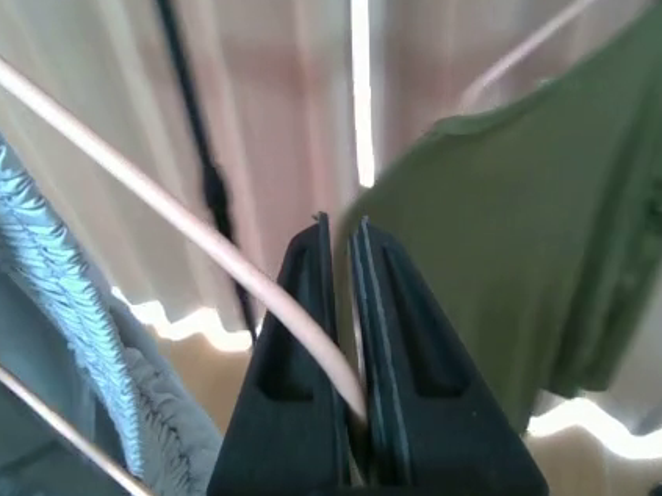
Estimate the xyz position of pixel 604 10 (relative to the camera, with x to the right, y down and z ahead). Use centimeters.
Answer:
(28.8, -25.0, 55.3)

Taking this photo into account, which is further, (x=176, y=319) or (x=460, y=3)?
(x=176, y=319)

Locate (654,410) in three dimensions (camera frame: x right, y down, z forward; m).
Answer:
(0.668, 0.337, 1.063)

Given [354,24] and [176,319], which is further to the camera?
[176,319]

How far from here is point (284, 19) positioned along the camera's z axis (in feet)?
2.01

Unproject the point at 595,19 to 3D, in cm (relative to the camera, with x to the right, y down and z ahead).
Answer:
(28.3, -24.4, 56.1)

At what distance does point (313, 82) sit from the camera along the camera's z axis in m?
0.66

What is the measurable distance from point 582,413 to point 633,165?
84.5 cm

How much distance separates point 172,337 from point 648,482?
1.13m

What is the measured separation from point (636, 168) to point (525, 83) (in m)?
0.24

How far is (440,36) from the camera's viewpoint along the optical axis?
60.2 centimetres

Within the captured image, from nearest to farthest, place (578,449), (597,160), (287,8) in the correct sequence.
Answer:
(597,160) < (287,8) < (578,449)

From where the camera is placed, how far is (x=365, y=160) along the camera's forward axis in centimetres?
74.6

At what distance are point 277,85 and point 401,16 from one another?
0.18 meters

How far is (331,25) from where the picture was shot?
0.61 meters

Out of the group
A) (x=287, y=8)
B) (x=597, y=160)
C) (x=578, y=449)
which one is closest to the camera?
(x=597, y=160)

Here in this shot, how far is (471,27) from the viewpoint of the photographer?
58.9 cm

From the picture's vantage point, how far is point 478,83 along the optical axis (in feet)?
2.08

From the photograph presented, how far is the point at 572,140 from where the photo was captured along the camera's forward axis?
40.5cm

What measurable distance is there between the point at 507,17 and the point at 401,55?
0.12 meters

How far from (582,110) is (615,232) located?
14.1cm

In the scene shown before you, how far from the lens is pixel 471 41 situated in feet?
1.97

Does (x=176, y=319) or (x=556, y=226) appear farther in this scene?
(x=176, y=319)
